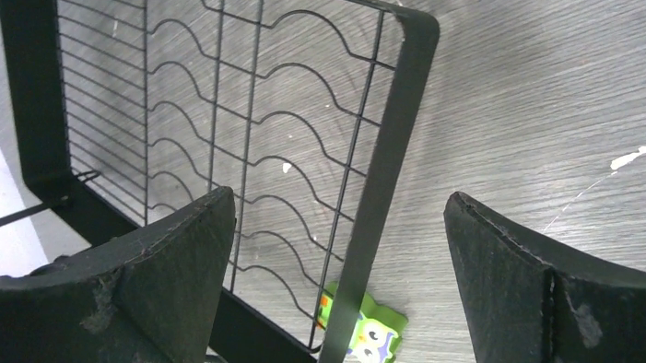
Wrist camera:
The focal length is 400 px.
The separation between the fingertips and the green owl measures 198 mm.
